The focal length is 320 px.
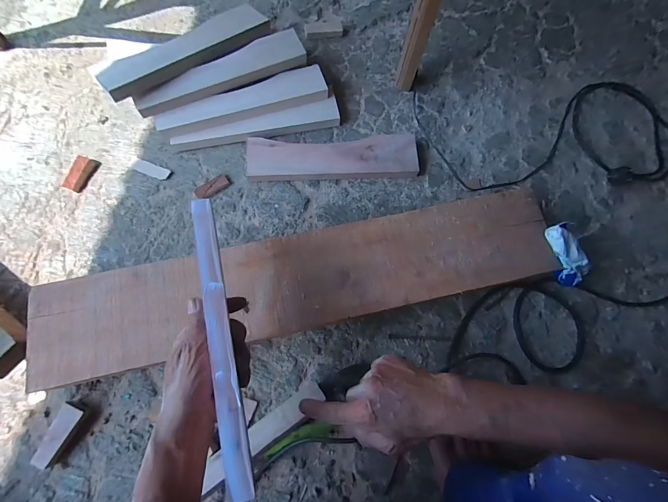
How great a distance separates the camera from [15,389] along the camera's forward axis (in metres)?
0.514

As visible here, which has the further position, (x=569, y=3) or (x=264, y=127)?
(x=569, y=3)

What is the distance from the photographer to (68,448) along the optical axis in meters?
0.492

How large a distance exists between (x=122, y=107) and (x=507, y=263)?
0.788 m

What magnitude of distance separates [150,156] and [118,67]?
0.150 m

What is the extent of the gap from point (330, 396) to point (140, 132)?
61.5 centimetres

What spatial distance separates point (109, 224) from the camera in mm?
594

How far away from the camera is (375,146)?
625mm

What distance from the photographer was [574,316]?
0.563 meters

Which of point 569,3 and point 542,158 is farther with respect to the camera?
point 569,3

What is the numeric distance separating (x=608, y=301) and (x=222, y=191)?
2.415 feet

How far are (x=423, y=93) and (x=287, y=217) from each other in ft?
1.337

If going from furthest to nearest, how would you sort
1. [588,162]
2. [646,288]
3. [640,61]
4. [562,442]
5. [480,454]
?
[640,61] → [588,162] → [646,288] → [480,454] → [562,442]

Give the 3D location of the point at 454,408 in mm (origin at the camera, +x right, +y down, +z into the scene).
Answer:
(123, 160, 327)

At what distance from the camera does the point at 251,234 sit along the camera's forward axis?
59.5 centimetres

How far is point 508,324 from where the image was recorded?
562 mm

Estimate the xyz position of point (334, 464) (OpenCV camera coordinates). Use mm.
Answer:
(2, 333, 504)

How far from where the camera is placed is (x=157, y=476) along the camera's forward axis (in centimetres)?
30.5

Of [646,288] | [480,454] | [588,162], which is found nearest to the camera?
[480,454]

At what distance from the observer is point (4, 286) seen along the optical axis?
0.550 m

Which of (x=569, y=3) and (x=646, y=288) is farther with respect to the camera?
(x=569, y=3)

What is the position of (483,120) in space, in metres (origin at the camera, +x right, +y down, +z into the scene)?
(0.319, -0.279, 0.689)

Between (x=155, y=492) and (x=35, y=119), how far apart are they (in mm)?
729
